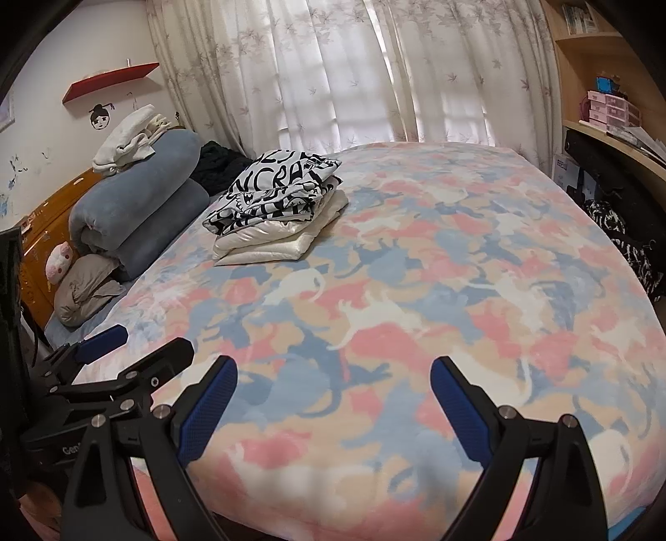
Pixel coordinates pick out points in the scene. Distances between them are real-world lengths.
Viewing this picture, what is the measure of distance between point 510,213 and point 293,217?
523mm

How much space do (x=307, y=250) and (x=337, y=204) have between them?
0.163 metres

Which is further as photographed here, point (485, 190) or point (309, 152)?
point (309, 152)

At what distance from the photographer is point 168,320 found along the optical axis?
48.0 centimetres

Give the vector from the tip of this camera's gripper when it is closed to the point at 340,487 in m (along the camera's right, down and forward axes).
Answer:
(0.006, 0.162, 0.068)

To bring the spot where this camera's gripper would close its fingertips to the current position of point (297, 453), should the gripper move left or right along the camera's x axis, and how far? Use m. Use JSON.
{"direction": "left", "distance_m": 0.041}

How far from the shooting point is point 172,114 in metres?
1.353

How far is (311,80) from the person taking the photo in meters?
1.045

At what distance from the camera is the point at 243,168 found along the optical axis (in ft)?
4.151

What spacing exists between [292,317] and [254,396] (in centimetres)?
14.9

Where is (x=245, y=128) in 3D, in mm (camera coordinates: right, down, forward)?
(-550, -998, 1315)

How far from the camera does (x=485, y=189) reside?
1.988 feet

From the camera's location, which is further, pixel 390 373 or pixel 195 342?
pixel 195 342

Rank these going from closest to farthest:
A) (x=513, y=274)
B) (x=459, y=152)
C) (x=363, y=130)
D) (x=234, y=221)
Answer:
(x=513, y=274) < (x=234, y=221) < (x=459, y=152) < (x=363, y=130)

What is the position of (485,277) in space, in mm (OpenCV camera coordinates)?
(264, -18, 387)

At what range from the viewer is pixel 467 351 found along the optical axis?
298 millimetres

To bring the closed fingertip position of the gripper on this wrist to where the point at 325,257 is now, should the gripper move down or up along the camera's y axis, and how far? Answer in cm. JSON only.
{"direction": "up", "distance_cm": 10.0}

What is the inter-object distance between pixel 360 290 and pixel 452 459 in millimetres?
301

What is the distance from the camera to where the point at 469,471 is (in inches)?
6.99

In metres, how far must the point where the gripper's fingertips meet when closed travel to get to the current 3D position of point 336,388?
0.192

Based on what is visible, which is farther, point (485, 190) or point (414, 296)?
point (485, 190)

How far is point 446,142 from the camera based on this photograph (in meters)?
1.032

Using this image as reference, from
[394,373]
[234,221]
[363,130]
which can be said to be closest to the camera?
[394,373]

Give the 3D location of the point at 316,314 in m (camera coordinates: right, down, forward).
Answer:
(-0.027, 0.043, 0.411)

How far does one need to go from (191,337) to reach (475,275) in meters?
0.527

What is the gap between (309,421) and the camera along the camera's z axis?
0.268m

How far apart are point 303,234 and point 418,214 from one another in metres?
0.276
